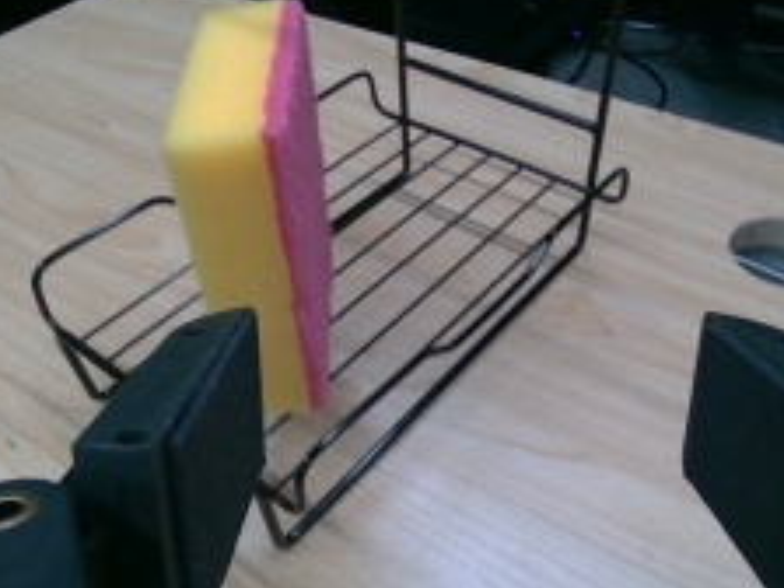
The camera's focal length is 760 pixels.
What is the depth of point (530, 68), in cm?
165.9
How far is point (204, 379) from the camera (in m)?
0.083
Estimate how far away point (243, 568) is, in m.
0.254
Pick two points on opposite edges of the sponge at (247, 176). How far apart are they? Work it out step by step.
Real size ≈ 12.0 cm
Endpoints: (226, 7), (276, 410)
Size in the image = √((276 − 226)² + (410 − 7)²) = 406 px
